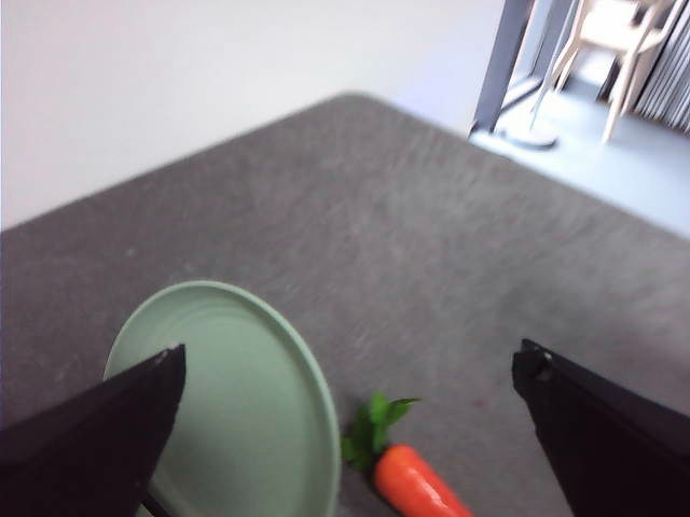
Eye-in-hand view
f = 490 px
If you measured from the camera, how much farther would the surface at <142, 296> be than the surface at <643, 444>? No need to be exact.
About 43 centimetres.
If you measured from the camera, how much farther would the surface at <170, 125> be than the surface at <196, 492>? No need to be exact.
About 33 centimetres.
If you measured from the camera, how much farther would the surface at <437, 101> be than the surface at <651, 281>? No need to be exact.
About 70 centimetres.
